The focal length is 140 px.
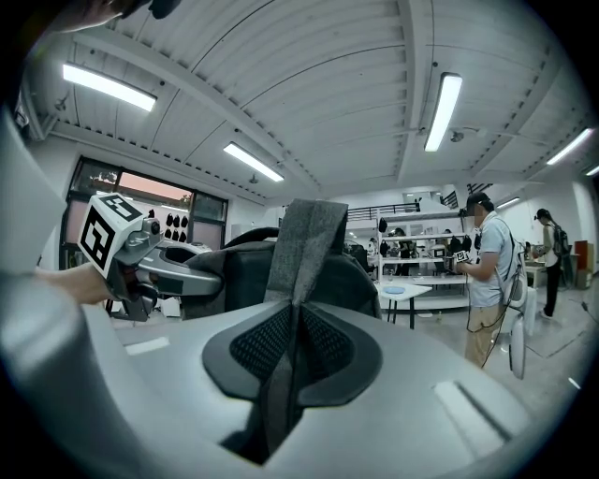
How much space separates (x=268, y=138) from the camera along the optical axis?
1.866 metres

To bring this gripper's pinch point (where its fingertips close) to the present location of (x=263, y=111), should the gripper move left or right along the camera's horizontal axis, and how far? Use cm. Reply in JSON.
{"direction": "left", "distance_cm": 44.8}

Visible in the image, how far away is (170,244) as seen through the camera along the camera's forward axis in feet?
0.530

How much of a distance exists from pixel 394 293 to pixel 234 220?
377.2cm

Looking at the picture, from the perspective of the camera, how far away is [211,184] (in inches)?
112.70

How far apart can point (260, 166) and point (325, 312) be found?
2.387 m

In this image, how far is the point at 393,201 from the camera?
4611 millimetres

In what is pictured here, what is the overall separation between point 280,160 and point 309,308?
2.619 m

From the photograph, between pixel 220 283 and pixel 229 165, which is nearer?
pixel 220 283

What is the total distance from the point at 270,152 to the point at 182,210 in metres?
2.418

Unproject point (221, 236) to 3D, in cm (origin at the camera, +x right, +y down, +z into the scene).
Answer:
(-210.6, 7.6, 354.0)

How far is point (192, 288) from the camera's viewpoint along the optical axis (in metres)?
0.128

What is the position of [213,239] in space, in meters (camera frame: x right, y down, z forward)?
(-2.219, 0.171, 3.348)

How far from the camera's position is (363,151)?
7.116ft

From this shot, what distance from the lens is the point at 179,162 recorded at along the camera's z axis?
211.5 cm

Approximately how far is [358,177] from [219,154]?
118.91 inches

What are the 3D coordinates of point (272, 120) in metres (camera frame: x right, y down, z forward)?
(-0.356, -1.537, 1.596)

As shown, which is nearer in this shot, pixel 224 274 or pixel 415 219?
pixel 224 274

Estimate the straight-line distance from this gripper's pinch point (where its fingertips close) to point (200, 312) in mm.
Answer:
135

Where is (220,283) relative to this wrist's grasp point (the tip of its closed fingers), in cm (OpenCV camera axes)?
(-8.5, 0.6, 4.1)

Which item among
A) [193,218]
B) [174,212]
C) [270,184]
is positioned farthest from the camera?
[270,184]

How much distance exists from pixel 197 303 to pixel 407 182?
3.836 m

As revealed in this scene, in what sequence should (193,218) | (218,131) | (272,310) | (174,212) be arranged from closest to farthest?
(272,310)
(218,131)
(174,212)
(193,218)

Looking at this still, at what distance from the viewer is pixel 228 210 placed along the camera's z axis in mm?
3648

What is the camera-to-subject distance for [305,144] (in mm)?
2118

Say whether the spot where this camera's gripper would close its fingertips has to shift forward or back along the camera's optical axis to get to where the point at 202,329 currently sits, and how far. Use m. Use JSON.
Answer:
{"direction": "back", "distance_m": 0.055}
